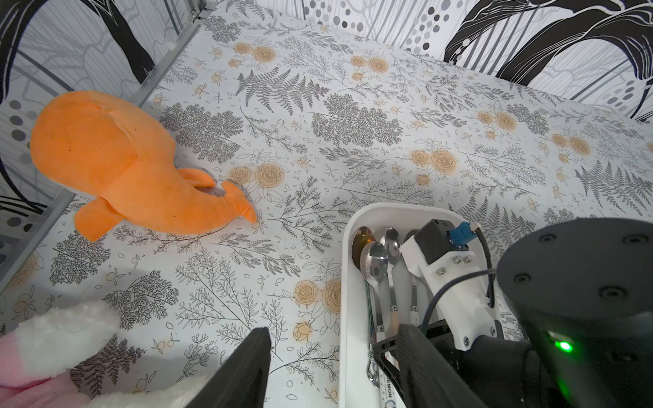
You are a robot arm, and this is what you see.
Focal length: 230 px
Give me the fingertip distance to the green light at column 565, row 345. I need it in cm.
9.3 cm
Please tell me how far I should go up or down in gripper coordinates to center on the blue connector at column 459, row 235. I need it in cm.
down 2.3 cm
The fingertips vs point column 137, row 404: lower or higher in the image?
higher
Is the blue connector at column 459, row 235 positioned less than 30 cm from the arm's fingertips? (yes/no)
yes
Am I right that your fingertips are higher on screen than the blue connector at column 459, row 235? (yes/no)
no
